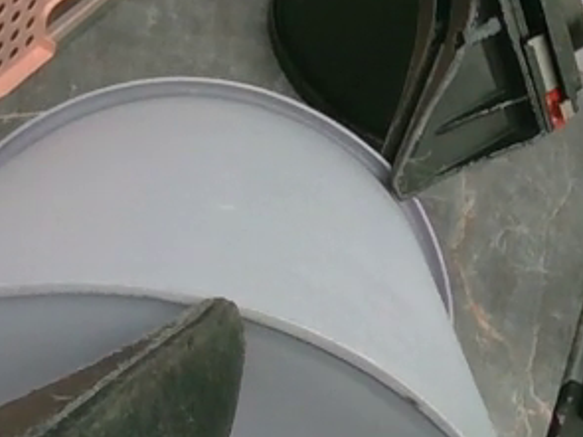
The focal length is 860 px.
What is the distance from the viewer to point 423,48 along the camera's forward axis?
1.379 ft

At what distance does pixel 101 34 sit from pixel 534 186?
1.152ft

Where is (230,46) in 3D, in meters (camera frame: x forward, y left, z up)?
(0.667, 0.042, 0.129)

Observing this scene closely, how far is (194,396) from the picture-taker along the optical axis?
131 millimetres

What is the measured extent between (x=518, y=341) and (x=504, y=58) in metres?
0.274

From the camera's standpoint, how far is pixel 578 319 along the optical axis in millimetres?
638

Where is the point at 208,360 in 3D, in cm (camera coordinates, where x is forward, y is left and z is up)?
(13.7, 1.2, -2.2)

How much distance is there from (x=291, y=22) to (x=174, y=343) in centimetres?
56.7

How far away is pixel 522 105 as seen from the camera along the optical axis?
41.1 centimetres

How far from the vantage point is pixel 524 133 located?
1.362 ft

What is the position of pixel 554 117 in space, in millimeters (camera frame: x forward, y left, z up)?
(407, -129, 50)

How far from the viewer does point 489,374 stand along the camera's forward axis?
1.918 feet

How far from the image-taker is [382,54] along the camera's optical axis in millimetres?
608

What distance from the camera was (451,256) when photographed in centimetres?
63.0

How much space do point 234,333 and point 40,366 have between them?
38 millimetres

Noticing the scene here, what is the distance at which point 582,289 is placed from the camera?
0.656 metres
